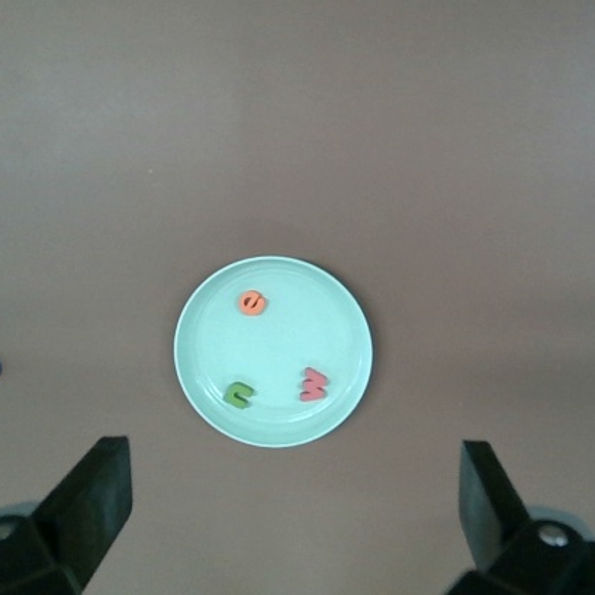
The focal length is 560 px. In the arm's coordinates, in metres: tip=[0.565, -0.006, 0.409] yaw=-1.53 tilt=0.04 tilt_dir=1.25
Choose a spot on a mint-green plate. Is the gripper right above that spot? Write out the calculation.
Mint-green plate: at (312, 325)
Where the gripper would land: (339, 267)
Gap right in the image ~ -0.028 m
Gap up in the image ~ -0.060 m
Image right, in the arm's axes = (cos(yaw), sin(yaw)) = (cos(-1.53), sin(-1.53)) = (0.041, -0.999)
Image up, in the arm's axes = (-sin(yaw), cos(yaw)) = (0.999, 0.041)
Move = gap right * image right + gap up * image up = -0.028 * (0.041, -0.999) + (-0.060) * (0.999, 0.041) = (-0.061, 0.026) m
Goal = tip + move = (0.565, -0.006) + (-0.061, 0.026) = (0.504, 0.020) m
Distance to move = sqrt((-0.061)**2 + 0.026**2) = 0.066 m
Lined up (within 0.02 m)? 0.066 >= 0.02, so no
